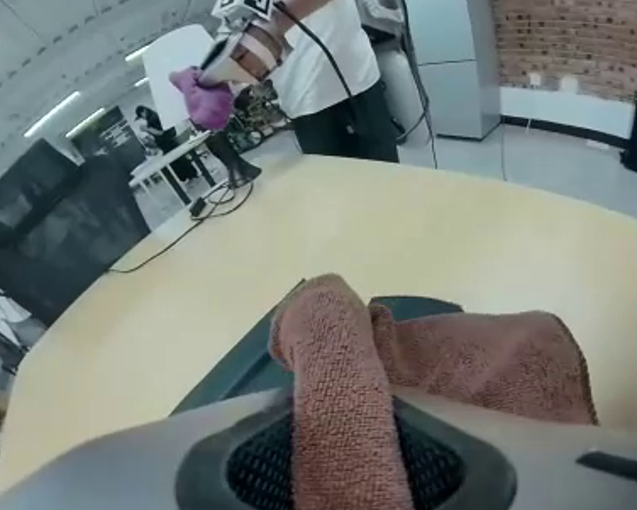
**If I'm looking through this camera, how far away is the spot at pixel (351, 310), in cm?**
10.2 cm or so.

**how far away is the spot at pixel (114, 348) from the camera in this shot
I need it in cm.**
The camera is 33.5 cm from the spot at pixel (114, 348).

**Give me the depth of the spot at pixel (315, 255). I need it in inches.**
About 12.3 in from the camera.

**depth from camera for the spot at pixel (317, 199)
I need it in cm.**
It's 41.9 cm away.

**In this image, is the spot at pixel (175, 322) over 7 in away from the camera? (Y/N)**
Y

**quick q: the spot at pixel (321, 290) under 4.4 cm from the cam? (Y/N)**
N

